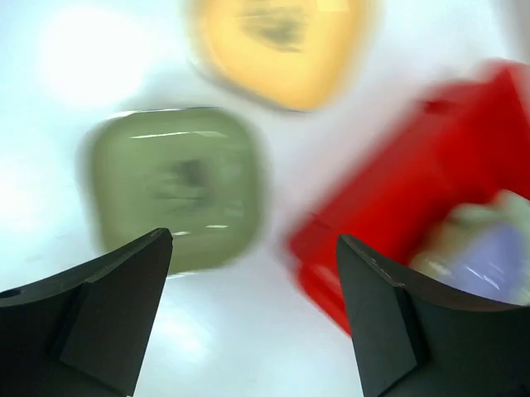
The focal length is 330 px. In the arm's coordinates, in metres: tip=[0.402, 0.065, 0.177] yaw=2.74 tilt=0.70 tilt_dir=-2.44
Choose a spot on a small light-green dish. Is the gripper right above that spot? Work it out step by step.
Small light-green dish: pixel (179, 171)
Spot straight below the gripper: (196, 175)
Gap right in the image ≈ -0.015 m
Gap up in the image ≈ 0.004 m
Image right, in the arm's axes = (cos(yaw), sin(yaw)) = (cos(2.74), sin(2.74)) = (-0.920, 0.391)
Image up, in the arm's axes = (-sin(yaw), cos(yaw)) = (-0.391, -0.920)
Move = gap right × image right + gap up × image up = -0.015 × (-0.920, 0.391) + 0.004 × (-0.391, -0.920) = (0.012, -0.010) m
New position = tip + move = (0.402, 0.065) + (0.012, -0.010) = (0.414, 0.055) m
Length of the move = √(0.012² + (-0.010)²) = 0.016 m
Lined up (within 0.02 m)? 0.016 < 0.02, so yes
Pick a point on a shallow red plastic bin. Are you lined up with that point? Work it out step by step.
Shallow red plastic bin: pixel (435, 165)
Spot straight below the gripper: (196, 175)
Gap right in the image ≈ 0.272 m
Gap up in the image ≈ -0.003 m
Image right, in the arm's axes = (cos(yaw), sin(yaw)) = (cos(2.74), sin(2.74)) = (-0.920, 0.391)
Image up, in the arm's axes = (-sin(yaw), cos(yaw)) = (-0.391, -0.920)
Move = gap right × image right + gap up × image up = 0.272 × (-0.920, 0.391) + (-0.003) × (-0.391, -0.920) = (-0.249, 0.109) m
New position = tip + move = (0.402, 0.065) + (-0.249, 0.109) = (0.153, 0.174) m
Length of the move = √((-0.249)² + 0.109²) = 0.272 m
Lined up (within 0.02 m)? 0.272 ≥ 0.02, so no
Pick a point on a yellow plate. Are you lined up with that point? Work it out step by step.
Yellow plate: pixel (286, 50)
Spot straight below the gripper: (196, 175)
Gap right in the image ≈ 0.082 m
Gap up in the image ≈ 0.108 m
Image right, in the arm's axes = (cos(yaw), sin(yaw)) = (cos(2.74), sin(2.74)) = (-0.920, 0.391)
Image up, in the arm's axes = (-sin(yaw), cos(yaw)) = (-0.391, -0.920)
Move = gap right × image right + gap up × image up = 0.082 × (-0.920, 0.391) + 0.108 × (-0.391, -0.920) = (-0.118, -0.067) m
New position = tip + move = (0.402, 0.065) + (-0.118, -0.067) = (0.284, -0.002) m
Length of the move = √((-0.118)² + (-0.067)²) = 0.136 m
Lined up (within 0.02 m)? 0.136 ≥ 0.02, so no
